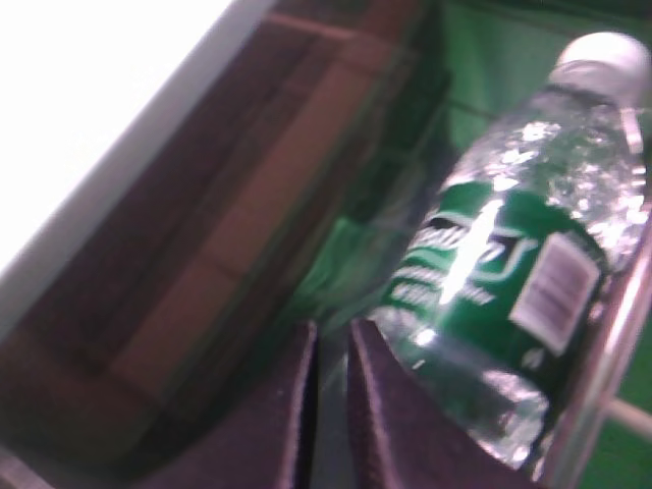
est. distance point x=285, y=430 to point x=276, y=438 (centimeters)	0.3
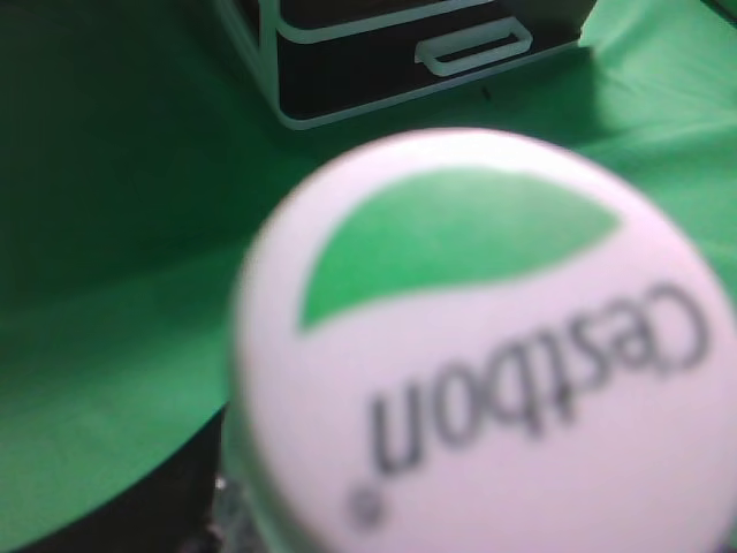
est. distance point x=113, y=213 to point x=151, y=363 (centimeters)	12.5
